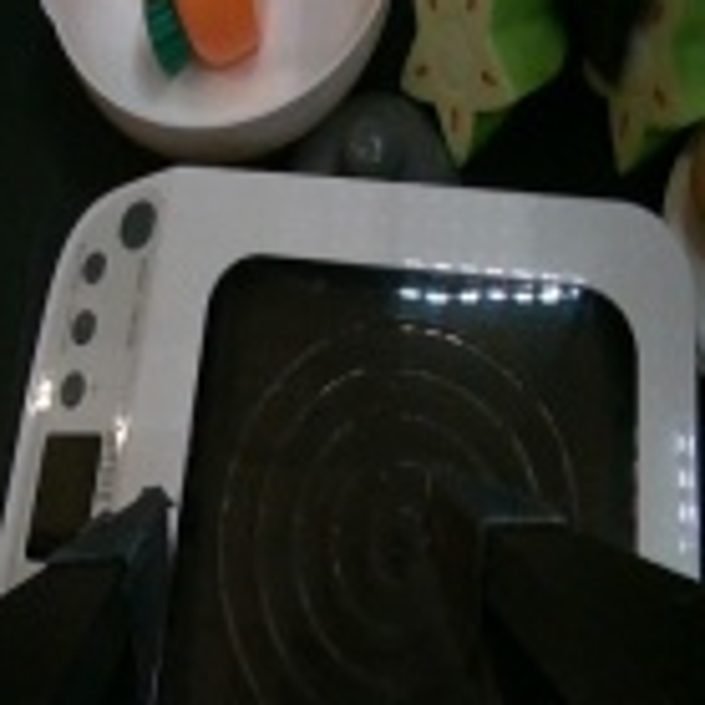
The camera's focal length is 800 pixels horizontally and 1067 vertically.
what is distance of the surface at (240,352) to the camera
Depth: 21.5 cm.

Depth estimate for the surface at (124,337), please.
Somewhere near 21.9 cm.

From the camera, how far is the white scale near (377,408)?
It's 21.1 cm away.

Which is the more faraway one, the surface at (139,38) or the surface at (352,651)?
I'd go with the surface at (139,38).

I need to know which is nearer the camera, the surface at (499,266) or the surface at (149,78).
The surface at (499,266) is closer to the camera.

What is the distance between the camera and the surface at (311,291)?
Close to 22.0 cm.

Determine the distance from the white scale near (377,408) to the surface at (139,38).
My estimate is 13.5 cm.

